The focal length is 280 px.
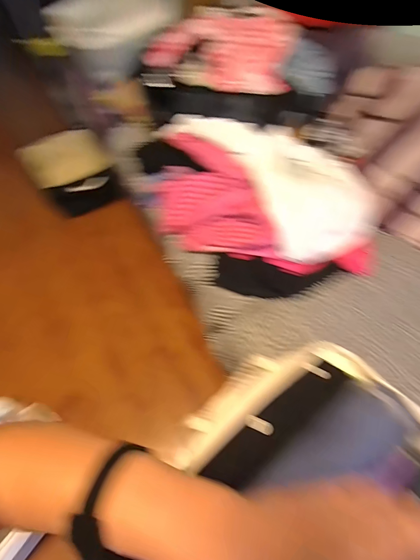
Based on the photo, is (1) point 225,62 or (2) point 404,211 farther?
(1) point 225,62

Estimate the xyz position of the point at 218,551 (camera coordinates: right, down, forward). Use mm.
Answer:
(6, 184, 192)

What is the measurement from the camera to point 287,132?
0.952m

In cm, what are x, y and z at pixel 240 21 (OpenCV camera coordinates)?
(10.9, -93.0, 101.8)

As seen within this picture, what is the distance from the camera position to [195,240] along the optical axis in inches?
33.58

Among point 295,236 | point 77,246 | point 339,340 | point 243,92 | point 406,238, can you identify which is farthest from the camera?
point 77,246

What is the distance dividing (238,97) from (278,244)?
56.6 centimetres

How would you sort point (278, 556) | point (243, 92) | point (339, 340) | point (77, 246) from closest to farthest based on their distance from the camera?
point (278, 556) < point (339, 340) < point (243, 92) < point (77, 246)

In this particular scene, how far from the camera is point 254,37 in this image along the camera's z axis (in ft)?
3.213

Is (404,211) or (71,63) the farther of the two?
(71,63)

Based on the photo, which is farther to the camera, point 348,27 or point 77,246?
point 77,246

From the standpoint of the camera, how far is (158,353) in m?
1.074

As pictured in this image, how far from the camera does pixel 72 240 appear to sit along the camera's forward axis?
5.666ft

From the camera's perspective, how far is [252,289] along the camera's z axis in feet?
2.659

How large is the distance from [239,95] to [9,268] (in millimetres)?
1426

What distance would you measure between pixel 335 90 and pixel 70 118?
4.543 feet

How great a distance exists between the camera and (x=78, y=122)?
1.623 meters

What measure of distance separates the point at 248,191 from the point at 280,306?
329mm

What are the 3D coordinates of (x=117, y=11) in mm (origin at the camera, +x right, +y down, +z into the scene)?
(-403, -1163, 1225)

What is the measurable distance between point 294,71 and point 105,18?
0.885 metres

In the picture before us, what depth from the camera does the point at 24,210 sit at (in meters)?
1.682

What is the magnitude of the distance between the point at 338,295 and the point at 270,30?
92.3cm

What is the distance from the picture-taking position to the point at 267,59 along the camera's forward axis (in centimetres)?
94.3
